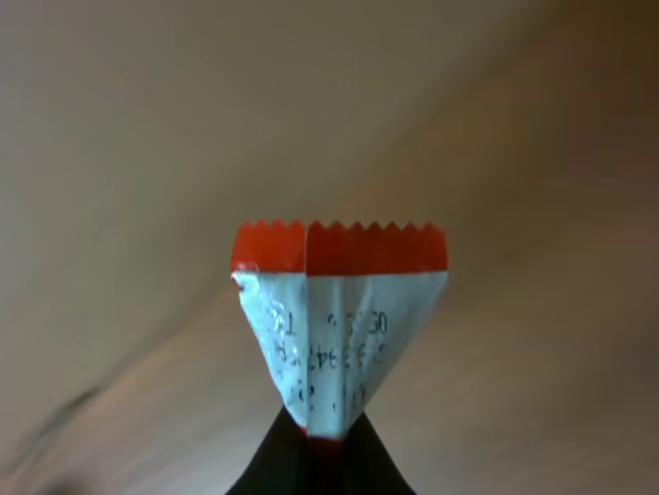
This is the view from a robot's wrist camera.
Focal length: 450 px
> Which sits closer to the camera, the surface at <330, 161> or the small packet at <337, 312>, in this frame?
The small packet at <337, 312>.
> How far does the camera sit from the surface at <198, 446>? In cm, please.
33.4 cm.
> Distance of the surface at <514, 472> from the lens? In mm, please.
228 mm.
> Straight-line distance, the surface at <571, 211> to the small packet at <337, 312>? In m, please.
0.228 m.
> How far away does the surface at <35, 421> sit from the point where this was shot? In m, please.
0.424 m.
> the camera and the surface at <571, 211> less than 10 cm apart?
No.
